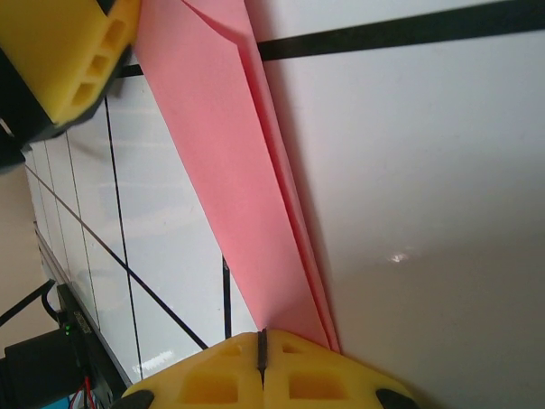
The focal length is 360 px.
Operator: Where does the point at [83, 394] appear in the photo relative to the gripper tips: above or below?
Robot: below
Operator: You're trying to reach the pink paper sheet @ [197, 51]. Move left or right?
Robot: left
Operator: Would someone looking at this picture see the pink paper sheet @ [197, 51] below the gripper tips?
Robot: no
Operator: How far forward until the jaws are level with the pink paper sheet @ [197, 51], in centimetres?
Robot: about 3.1 cm
